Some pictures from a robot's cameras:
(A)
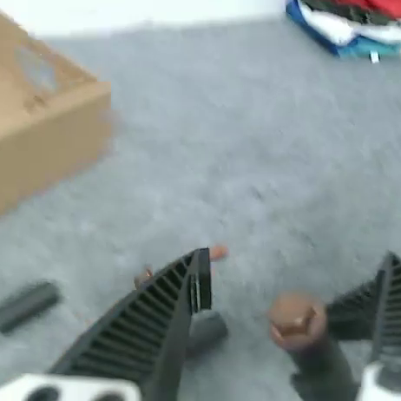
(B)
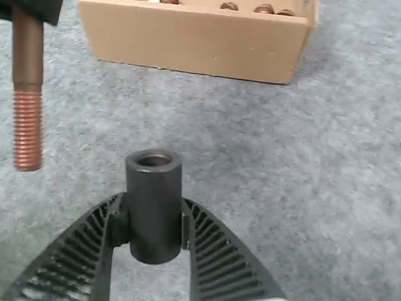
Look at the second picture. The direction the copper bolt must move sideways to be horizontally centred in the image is right.
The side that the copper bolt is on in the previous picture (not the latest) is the right.
